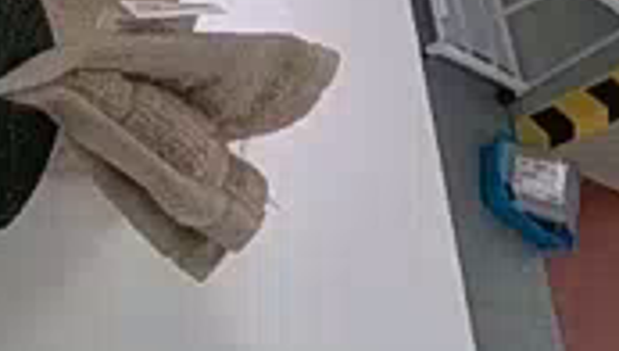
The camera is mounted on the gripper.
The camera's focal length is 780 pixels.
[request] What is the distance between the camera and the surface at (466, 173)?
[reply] It's about 204.5 centimetres away.
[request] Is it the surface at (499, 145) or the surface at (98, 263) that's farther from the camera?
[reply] The surface at (499, 145) is further away.
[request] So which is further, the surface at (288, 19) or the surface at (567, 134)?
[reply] The surface at (567, 134), I'd say.
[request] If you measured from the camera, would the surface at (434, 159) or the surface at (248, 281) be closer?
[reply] Looks like the surface at (248, 281).
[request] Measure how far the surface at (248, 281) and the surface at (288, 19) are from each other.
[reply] Roughly 14.4 centimetres.
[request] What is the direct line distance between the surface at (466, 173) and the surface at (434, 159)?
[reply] I get 164.5 centimetres.
